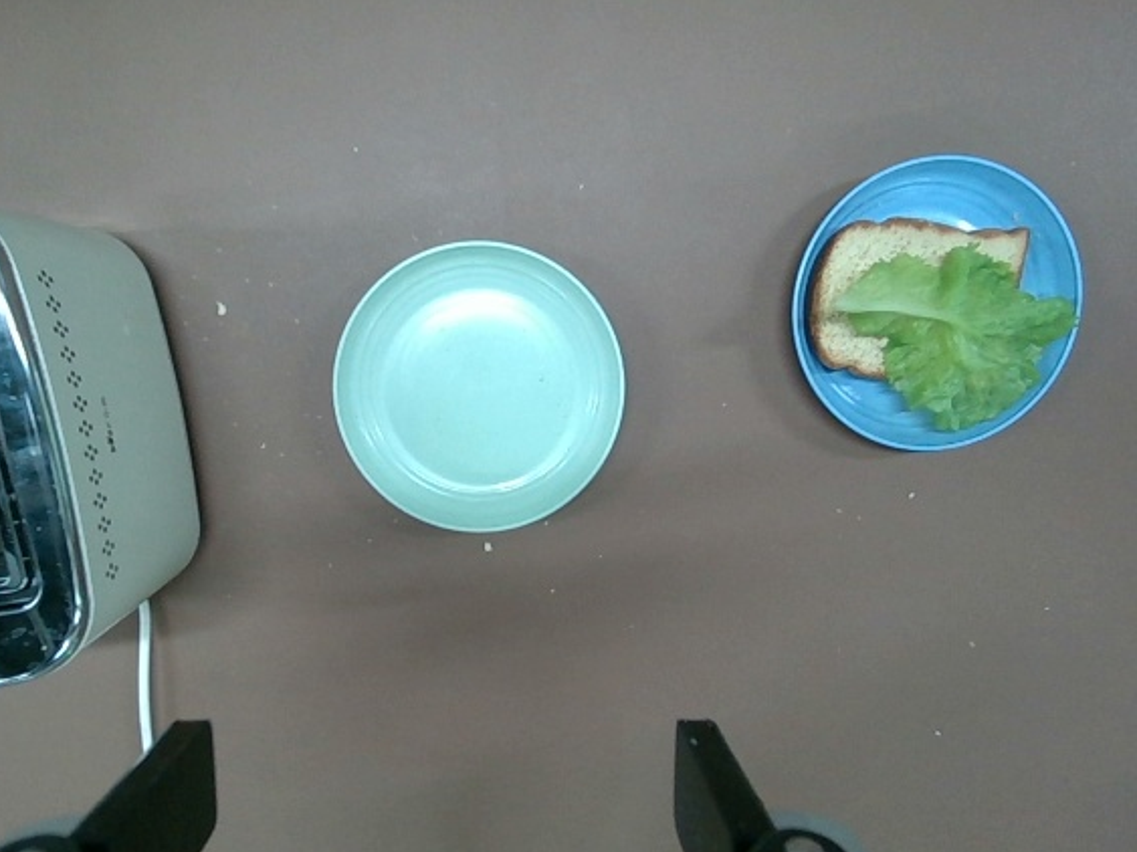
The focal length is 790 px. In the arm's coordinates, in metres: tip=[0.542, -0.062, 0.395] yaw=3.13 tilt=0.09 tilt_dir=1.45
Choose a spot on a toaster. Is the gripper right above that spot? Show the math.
Toaster: pixel (9, 360)
Going straight down, the gripper lands at: (488, 429)
Error right in the picture: about -0.224 m
Error up in the picture: about 0.066 m
Picture right, in the arm's axes = (cos(yaw), sin(yaw)) = (cos(3.13), sin(3.13)) = (-1.000, 0.012)
Picture up, in the arm's axes = (-sin(yaw), cos(yaw)) = (-0.012, -1.000)
Move = error right * picture right + error up * picture up = -0.224 * (-1.000, 0.012) + 0.066 * (-0.012, -1.000) = (0.223, -0.069) m
Target = tip + move = (0.542, -0.062) + (0.223, -0.069) = (0.765, -0.131) m
Length of the move = sqrt(0.223^2 + (-0.069)^2) = 0.233 m
Lined up (within 0.02 m)? 0.233 >= 0.02, so no
